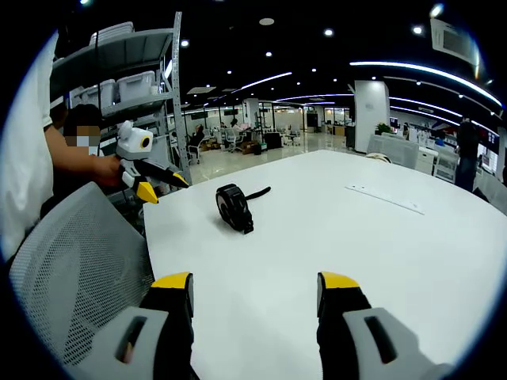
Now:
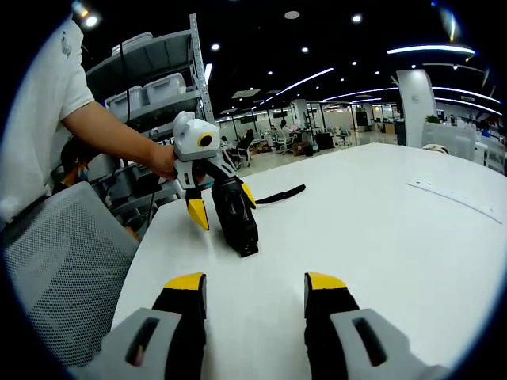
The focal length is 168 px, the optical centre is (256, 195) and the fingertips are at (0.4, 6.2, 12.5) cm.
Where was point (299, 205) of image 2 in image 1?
[266, 206]
